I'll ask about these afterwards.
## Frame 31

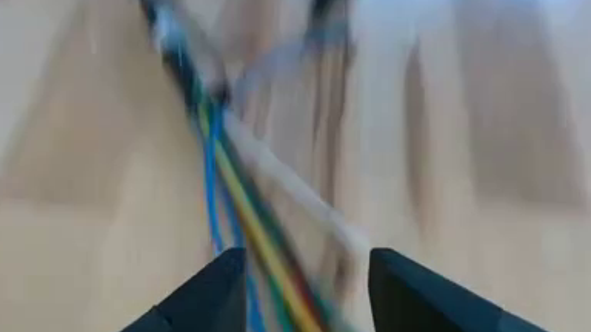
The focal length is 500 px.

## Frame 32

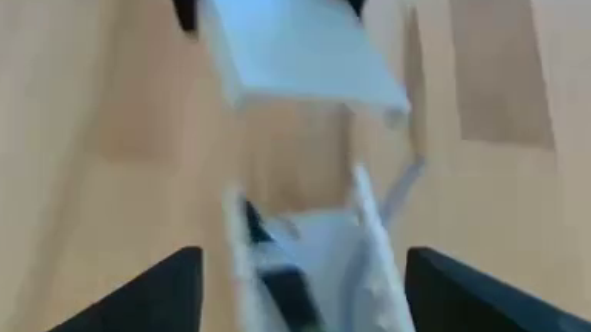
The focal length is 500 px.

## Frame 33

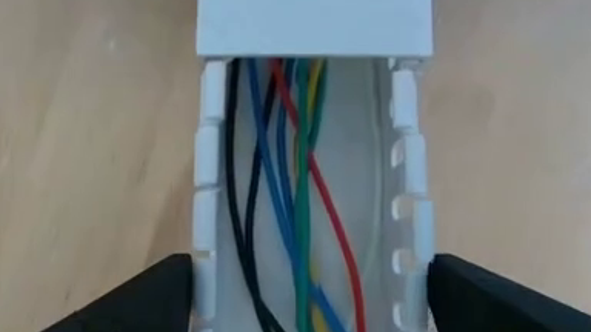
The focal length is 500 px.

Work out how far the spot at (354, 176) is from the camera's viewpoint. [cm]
15.4 cm
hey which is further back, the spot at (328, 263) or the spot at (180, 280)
The spot at (328, 263)
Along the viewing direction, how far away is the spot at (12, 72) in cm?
15.2 cm
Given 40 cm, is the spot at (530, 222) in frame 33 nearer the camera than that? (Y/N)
Y
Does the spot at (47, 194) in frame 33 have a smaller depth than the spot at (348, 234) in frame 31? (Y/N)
Y
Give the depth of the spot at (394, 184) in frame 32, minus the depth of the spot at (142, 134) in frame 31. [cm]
3.3 cm
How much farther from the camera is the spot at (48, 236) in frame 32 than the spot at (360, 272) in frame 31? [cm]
11.9 cm
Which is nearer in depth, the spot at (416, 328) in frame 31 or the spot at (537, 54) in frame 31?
The spot at (416, 328) in frame 31
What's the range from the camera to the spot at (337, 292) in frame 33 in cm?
14.9 cm
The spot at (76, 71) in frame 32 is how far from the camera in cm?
24.8 cm
